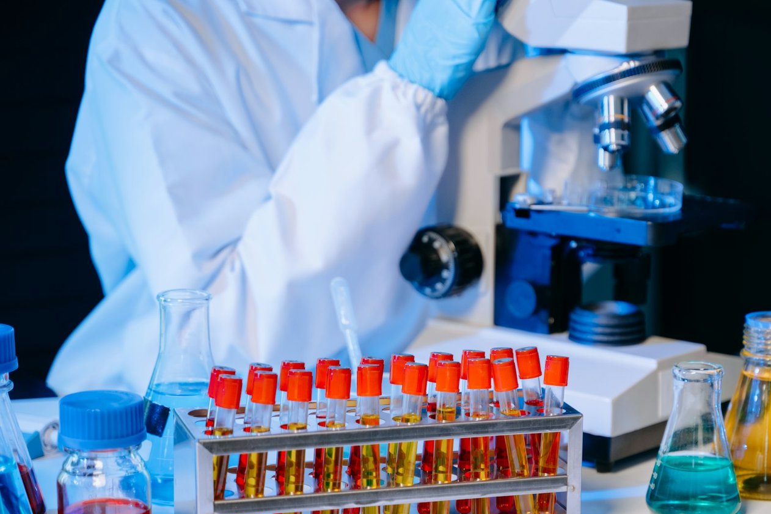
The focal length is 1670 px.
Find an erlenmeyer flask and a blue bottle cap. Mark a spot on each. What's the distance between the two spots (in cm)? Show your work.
Erlenmeyer flask: pixel (175, 378), depth ≈ 114.5 cm
Blue bottle cap: pixel (101, 421), depth ≈ 99.7 cm
Offset across the image ≈ 2.7 cm
Depth offset = 114.5 − 99.7 = 14.8 cm
Straight-line distance = √(offset across the image² + depth offset²) = √(2.7² + 14.8²) = 15.0 cm
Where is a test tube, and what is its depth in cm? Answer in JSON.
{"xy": [369, 450], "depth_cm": 105.1}
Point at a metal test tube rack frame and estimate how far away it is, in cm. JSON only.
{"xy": [209, 510], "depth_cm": 101.7}
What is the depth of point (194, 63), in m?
1.380
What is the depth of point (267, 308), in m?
1.346
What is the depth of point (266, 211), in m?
1.339
